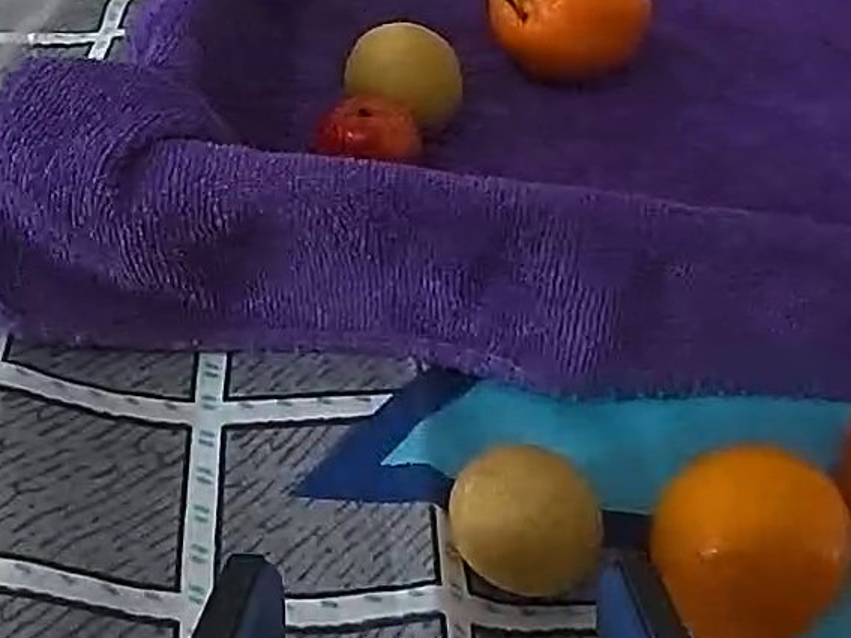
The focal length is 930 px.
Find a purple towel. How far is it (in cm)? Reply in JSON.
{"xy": [817, 194], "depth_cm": 22.3}
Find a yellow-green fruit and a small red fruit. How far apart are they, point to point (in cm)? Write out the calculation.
Yellow-green fruit: at (526, 520), depth ~ 13.9 cm
Small red fruit: at (366, 126), depth ~ 18.8 cm
Difference across the image ~ 7.7 cm
Depth difference = 18.8 - 13.9 = 4.9 cm
Total distance = sqrt(difference across the image**2 + depth difference**2) = sqrt(7.7**2 + 4.9**2) = 9.1 cm
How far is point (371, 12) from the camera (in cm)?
25.1
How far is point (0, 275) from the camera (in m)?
0.156
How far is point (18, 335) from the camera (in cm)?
15.8
